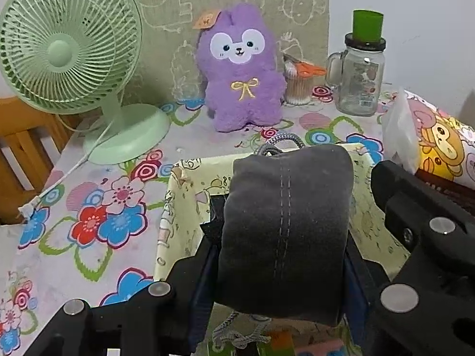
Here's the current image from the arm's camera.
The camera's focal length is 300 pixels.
Ignore everything else; how wide is the purple plush toy at 236,52? Report lengths in centimetres.

12.2 cm.

Can you see whether the green lid at 367,22 or the grey cloth at 287,208 is farther from the camera?

The green lid.

In the real world, how wide is the grey cloth at 287,208? Report lengths in centimetres.

4.1 cm.

